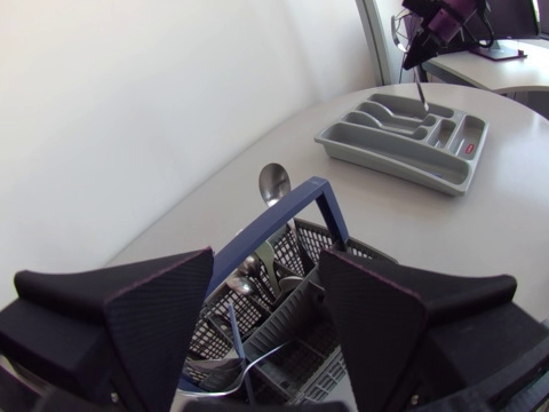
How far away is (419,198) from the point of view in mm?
418

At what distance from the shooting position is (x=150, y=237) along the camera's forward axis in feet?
2.003

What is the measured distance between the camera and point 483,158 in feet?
1.354

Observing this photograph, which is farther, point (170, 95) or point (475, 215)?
point (170, 95)

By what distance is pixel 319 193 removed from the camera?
0.212 m

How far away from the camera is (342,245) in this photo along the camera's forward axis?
27.2cm

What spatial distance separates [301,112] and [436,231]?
0.648 meters

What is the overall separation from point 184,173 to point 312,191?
56.9 cm

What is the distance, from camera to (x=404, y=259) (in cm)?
34.9

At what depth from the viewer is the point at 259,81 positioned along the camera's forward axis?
75.9cm

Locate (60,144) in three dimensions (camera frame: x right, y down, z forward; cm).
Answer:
(-50.3, -13.3, 44.3)

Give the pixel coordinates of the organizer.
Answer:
(391, 155)

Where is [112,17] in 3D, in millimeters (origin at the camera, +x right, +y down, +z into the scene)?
(-394, -451, 413)

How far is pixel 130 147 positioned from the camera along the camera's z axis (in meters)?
0.571

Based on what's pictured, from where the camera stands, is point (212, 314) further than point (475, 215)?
No

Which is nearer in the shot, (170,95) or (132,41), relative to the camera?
(132,41)

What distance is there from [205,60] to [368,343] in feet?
2.437

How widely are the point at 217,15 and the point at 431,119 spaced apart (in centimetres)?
64.5
